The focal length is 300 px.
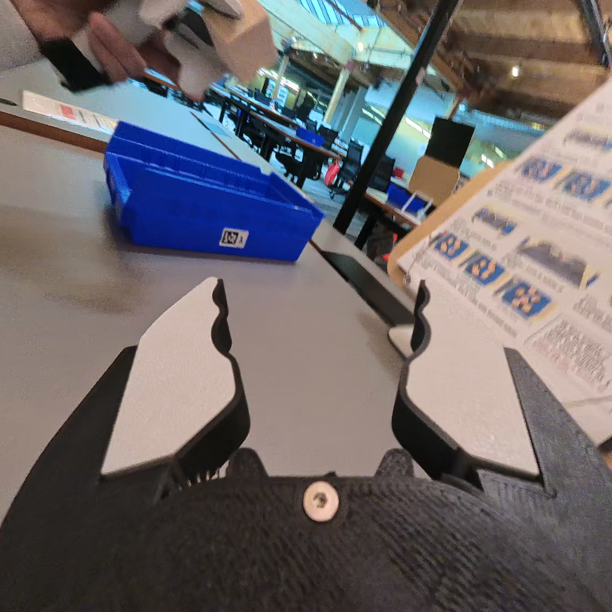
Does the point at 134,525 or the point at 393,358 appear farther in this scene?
the point at 393,358

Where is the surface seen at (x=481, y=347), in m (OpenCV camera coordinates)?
(0.052, 0.012, 0.085)

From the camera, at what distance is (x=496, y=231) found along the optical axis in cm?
36.4

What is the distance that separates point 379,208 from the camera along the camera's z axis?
7.265 feet

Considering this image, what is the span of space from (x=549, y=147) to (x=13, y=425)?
599mm

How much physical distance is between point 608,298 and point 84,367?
46.6 cm

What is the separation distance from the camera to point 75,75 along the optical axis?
0.794 feet

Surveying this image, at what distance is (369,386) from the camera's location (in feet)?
1.158

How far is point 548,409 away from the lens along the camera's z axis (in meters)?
0.067

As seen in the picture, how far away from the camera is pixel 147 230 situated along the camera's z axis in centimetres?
38.6

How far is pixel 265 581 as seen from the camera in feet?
0.143

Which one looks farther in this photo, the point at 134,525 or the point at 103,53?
the point at 103,53

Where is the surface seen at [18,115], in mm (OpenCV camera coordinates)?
(-497, -333, 534)

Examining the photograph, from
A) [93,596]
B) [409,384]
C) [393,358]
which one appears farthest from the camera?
[393,358]

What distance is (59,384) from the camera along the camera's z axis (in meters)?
0.221

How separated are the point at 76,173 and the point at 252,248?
30.5 cm

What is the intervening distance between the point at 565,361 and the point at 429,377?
11.59 inches

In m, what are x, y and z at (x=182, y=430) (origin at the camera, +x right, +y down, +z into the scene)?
(-0.026, 0.027, 0.068)

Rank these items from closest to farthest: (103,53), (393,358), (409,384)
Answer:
(409,384) < (103,53) < (393,358)

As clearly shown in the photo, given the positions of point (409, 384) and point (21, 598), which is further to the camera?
point (409, 384)

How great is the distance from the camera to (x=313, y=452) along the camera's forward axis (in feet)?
0.839

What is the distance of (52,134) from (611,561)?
0.811m

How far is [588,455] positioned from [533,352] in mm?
290
